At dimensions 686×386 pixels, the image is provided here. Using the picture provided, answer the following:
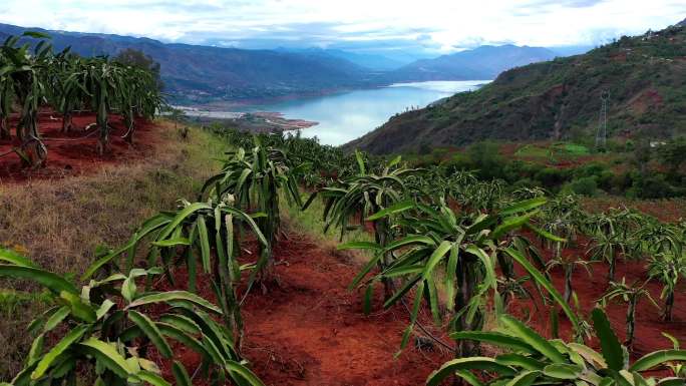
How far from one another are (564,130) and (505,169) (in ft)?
116

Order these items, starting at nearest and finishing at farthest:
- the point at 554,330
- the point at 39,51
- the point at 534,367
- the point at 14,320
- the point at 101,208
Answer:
the point at 534,367 → the point at 554,330 → the point at 14,320 → the point at 101,208 → the point at 39,51

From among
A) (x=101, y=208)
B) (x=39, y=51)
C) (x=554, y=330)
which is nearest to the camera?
(x=554, y=330)

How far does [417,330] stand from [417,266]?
5.17ft

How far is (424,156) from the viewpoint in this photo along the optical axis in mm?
40531

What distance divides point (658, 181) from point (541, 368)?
112ft

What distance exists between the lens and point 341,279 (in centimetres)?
531

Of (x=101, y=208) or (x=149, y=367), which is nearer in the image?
(x=149, y=367)

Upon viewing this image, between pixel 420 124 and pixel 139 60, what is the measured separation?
2045 inches

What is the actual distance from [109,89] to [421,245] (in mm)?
7981

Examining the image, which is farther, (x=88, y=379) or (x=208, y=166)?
(x=208, y=166)

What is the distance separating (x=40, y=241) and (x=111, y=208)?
4.33 feet

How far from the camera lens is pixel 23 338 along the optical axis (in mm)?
3162

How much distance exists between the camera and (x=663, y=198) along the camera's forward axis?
28.0 m

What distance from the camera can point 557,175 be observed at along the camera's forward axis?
3488cm

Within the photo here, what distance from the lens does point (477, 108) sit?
79.2 meters

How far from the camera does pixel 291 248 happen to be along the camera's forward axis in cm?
634

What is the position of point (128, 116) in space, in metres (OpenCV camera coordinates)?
(-4.68, -1.67, 9.84)

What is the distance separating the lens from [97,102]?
8523 millimetres

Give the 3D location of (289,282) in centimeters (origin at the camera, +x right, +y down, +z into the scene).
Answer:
(-60, 100, 505)

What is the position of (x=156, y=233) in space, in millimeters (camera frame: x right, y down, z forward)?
(-1372, 296, 3318)

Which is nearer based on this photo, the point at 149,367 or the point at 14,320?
the point at 149,367

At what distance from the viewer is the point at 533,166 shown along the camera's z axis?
3566 centimetres
